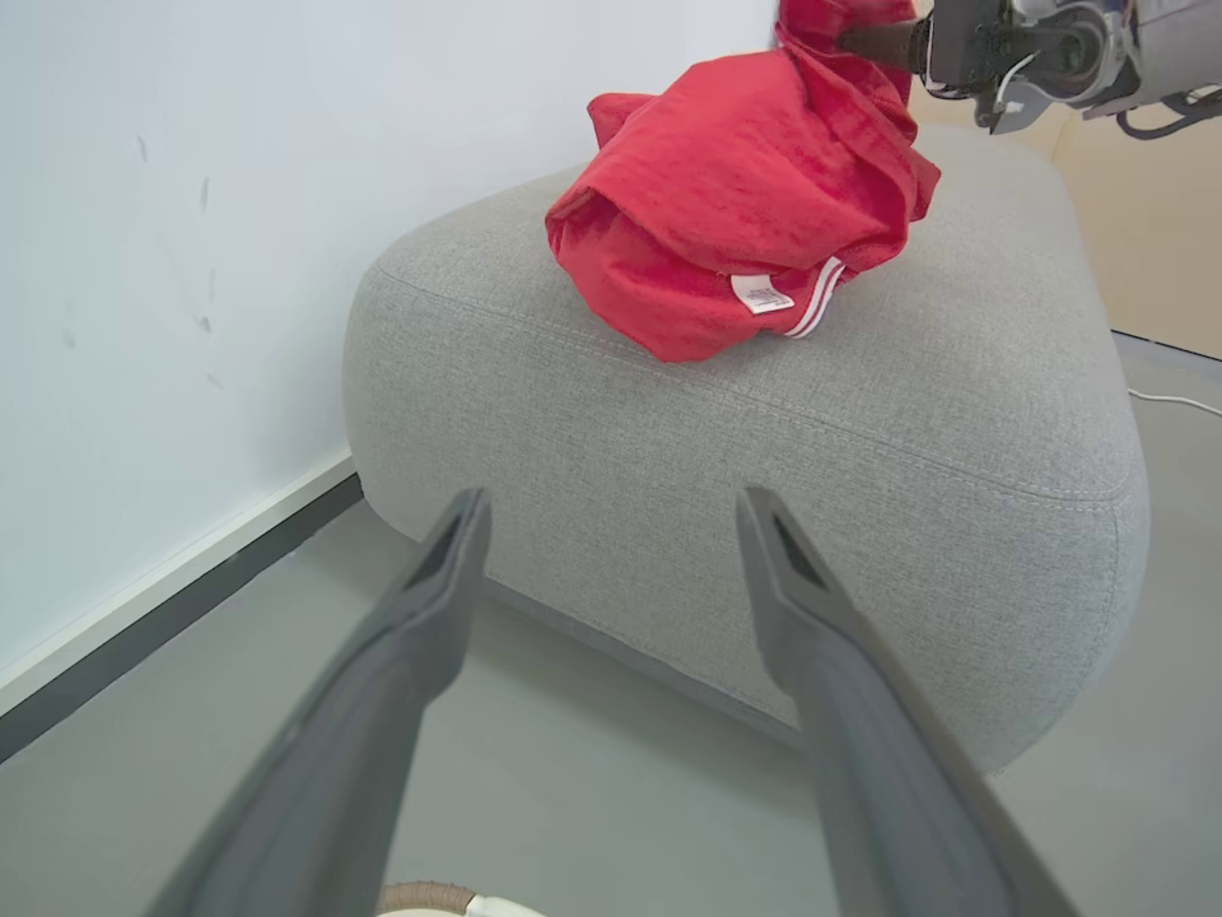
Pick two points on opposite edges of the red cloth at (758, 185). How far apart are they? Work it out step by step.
Real size: about 20.0 cm
Endpoints: (575, 282), (905, 109)
Apparent size = sqrt((905 - 575)^2 + (282 - 109)^2) = 373 px
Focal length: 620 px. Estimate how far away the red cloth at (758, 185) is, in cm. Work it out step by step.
Distance from the camera = focal length * real size / apparent size = 620 * 20.0 / 373 = 33.2 cm
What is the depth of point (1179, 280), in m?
1.144
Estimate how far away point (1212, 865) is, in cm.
47.0
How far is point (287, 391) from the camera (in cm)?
56.3
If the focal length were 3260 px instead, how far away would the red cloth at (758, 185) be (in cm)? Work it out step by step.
Distance from the camera = focal length * real size / apparent size = 3260 * 20.0 / 373 = 174.8 cm
